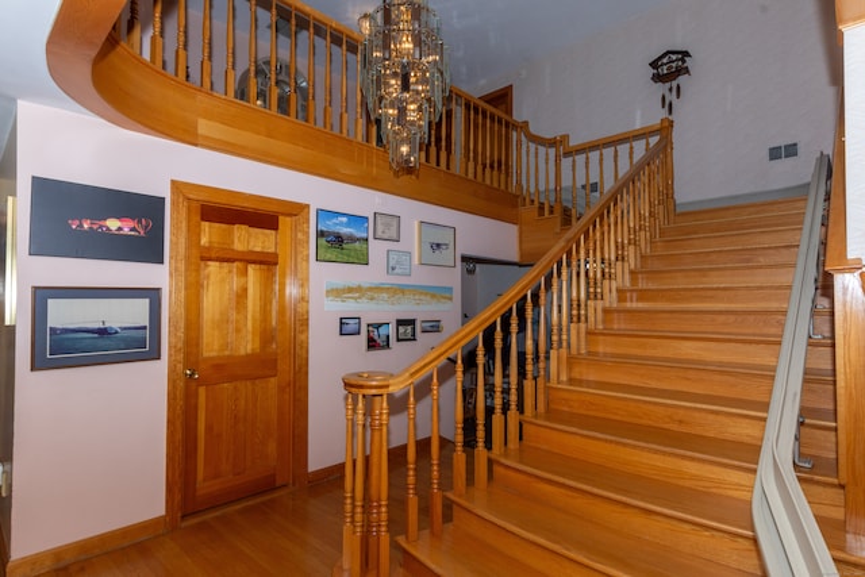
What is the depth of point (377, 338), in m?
4.131
